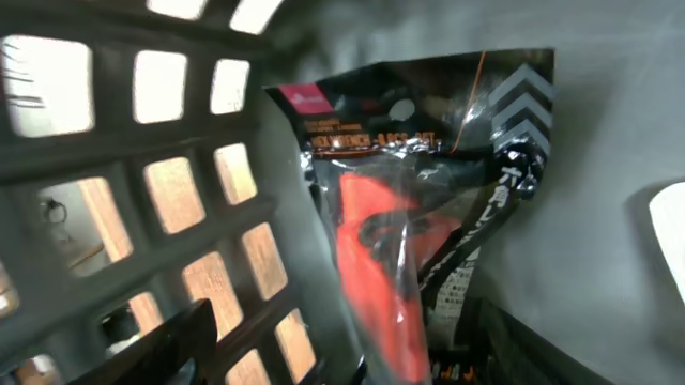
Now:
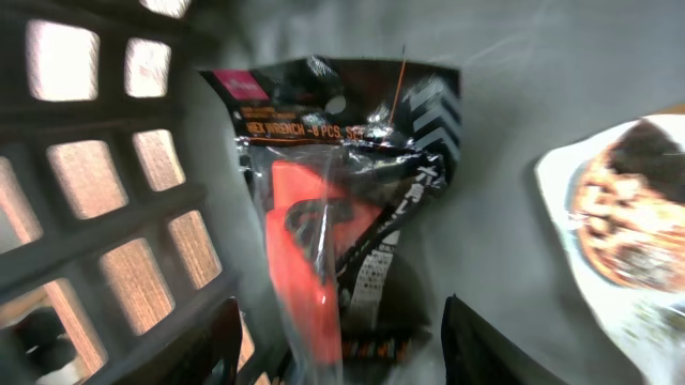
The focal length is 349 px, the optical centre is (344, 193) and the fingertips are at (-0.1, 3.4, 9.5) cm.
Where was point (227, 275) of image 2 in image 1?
[292, 287]
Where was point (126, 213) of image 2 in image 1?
[204, 227]
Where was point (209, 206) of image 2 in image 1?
[277, 220]
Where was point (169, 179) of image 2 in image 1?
[243, 192]
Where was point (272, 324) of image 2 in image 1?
[340, 338]
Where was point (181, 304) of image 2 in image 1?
[248, 316]
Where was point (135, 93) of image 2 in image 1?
[216, 110]
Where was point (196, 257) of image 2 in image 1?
[264, 270]
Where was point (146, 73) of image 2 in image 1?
[227, 90]
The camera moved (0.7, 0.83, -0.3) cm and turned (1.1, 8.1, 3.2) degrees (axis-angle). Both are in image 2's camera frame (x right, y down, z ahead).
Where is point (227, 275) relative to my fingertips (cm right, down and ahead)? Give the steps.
Same point in image 1: (292, 287)
Lens distortion: small
Without the rotation = (292, 287) rotated by (-1.1, -8.1, -3.2) degrees = (246, 302)
Disparity in y = 302 - 275 = 27 px
Pixels from centre = 302 - 193 = 109 px
Depth = (focal length * move down - pixels from centre * move ahead) / disparity = (349 * 0.83 - 109 * (-0.3)) / 27 = (289.67 - (-32.7)) / 27 = 322.37 / 27 = 11.9 cm
Right of the camera = (x - centre x) * depth / focal length = (227 - 344) * 11.9 / 349 = -4.0 cm
Down from the camera = (y - centre y) * depth / focal length = (275 - 193) * 11.9 / 349 = 2.8 cm
From the fingertips = (right, down, depth) - fingertips = (-4.0, 2.8, 11.9) - (-0.1, 3.4, 9.5) = (-3.9, -0.6, 2.4) cm
Is that point where the fingertips would close? no
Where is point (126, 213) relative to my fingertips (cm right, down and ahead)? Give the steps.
Same point in image 1: (204, 227)
Lens distortion: small
Without the rotation = (204, 227) rotated by (-1.1, -8.1, -3.2) degrees = (145, 246)
Disparity in y = 246 - 213 = 33 px
Pixels from centre = 246 - 193 = 53 px
Depth = (focal length * move down - pixels from centre * move ahead) / disparity = (349 * 0.83 - 53 * (-0.3)) / 33 = (289.67 - (-15.9)) / 33 = 305.57 / 33 = 9.3 cm
Right of the camera = (x - centre x) * depth / focal length = (126 - 344) * 9.3 / 349 = -5.8 cm
Down from the camera = (y - centre y) * depth / focal length = (213 - 193) * 9.3 / 349 = 0.5 cm
From the fingertips = (right, down, depth) - fingertips = (-5.8, 0.5, 9.3) - (-0.1, 3.4, 9.5) = (-5.7, -2.9, -0.2) cm
Is that point where the fingertips would close? no
